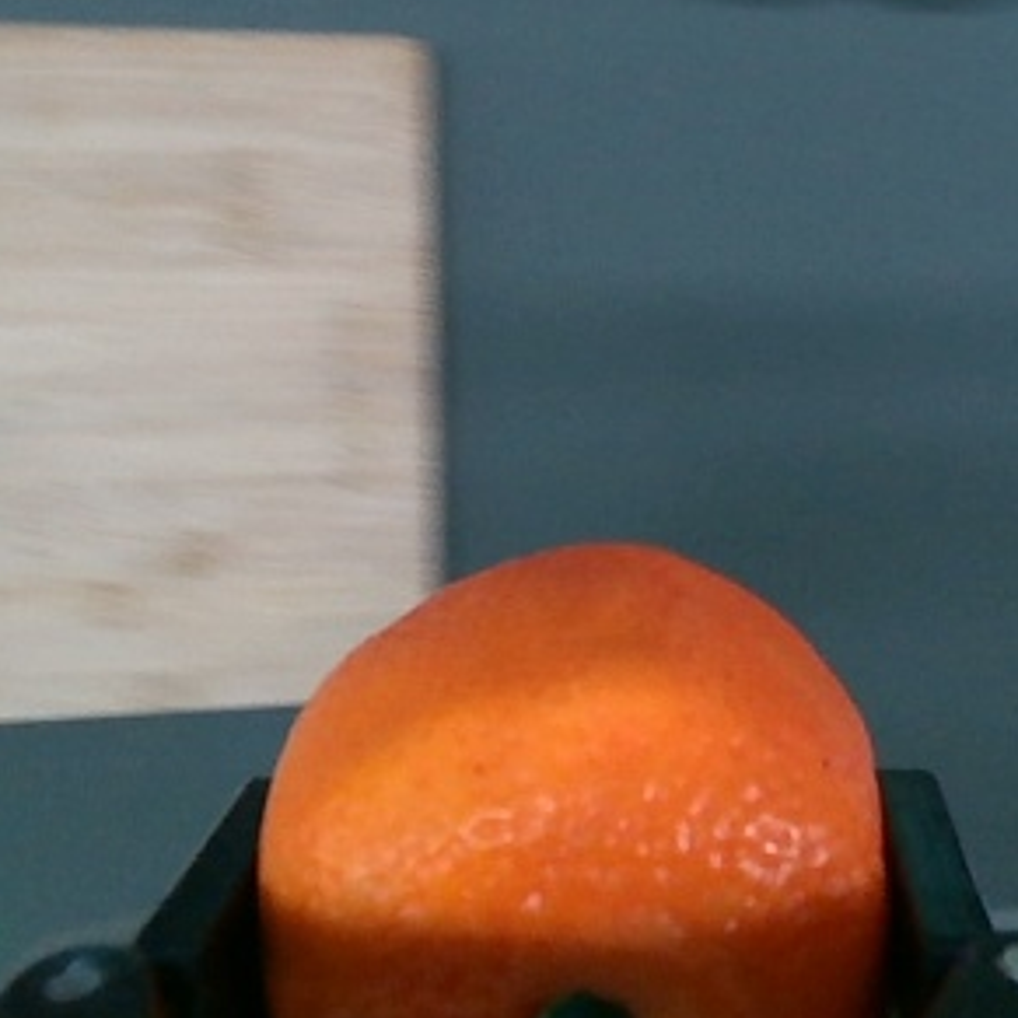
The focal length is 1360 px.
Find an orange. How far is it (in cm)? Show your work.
Pixel: (578, 872)
Edge pixels: (257, 872), (886, 872)
Size in pixels = 886 - 257 = 629 px
Real size ≈ 6.1 cm
Depth = focal length * real size / size in pixels = 1360 * 6.1 / 629 = 13.2 cm
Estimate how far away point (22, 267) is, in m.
0.425
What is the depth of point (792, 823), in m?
0.128
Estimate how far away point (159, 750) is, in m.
0.501
